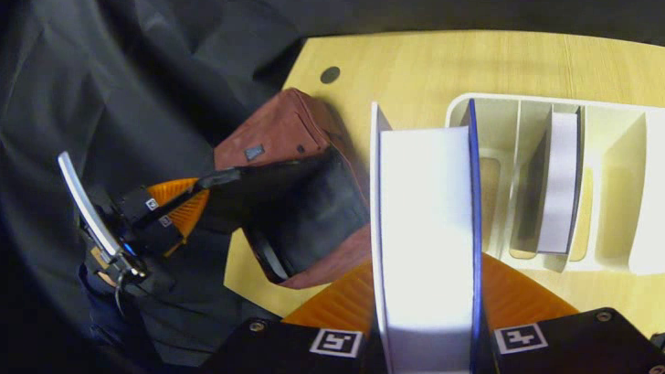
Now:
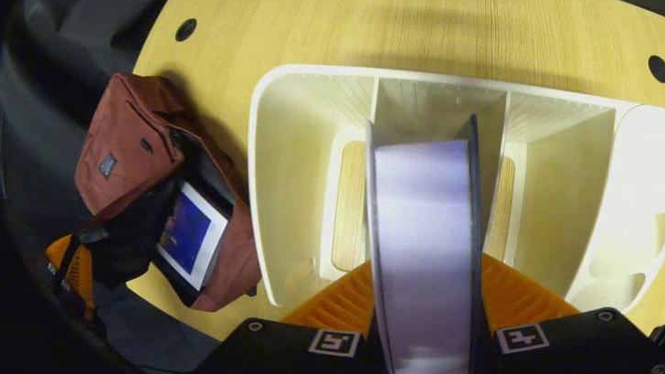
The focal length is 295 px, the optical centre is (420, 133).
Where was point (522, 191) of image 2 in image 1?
[600, 195]
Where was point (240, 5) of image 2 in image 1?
[378, 59]
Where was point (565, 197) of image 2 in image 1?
[625, 175]
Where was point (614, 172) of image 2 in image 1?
[647, 147]
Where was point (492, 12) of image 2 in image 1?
[569, 65]
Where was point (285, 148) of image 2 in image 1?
hidden
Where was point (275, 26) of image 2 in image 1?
[413, 76]
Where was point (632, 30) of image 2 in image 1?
out of view
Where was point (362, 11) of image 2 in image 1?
[479, 68]
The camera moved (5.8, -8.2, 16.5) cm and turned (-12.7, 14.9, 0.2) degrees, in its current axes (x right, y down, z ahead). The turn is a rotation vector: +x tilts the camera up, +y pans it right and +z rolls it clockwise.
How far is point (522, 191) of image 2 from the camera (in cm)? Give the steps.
In image 1: (600, 195)
Lens distortion: too large to triangulate
Depth ≈ 34.5 cm
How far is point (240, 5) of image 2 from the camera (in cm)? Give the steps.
In image 1: (378, 59)
Lens distortion: too large to triangulate
Depth ≈ 41.7 cm
